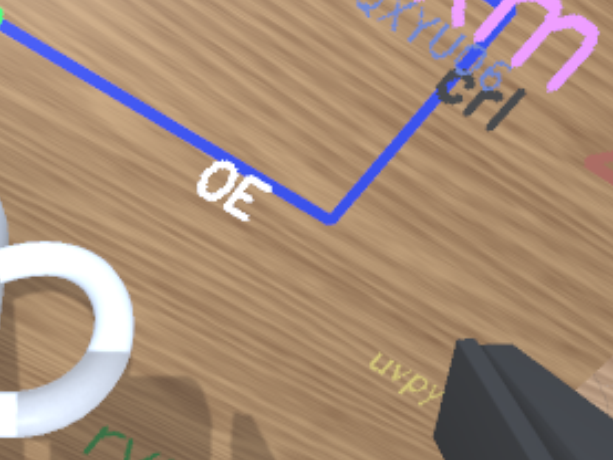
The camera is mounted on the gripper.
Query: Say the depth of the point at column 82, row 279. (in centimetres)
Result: About 23.9 cm.
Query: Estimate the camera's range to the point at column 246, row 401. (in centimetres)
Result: About 32.6 cm.
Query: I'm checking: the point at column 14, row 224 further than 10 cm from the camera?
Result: Yes.
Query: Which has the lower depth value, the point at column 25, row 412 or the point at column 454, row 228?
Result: The point at column 25, row 412.
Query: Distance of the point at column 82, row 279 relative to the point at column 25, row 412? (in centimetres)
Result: About 5.4 cm.
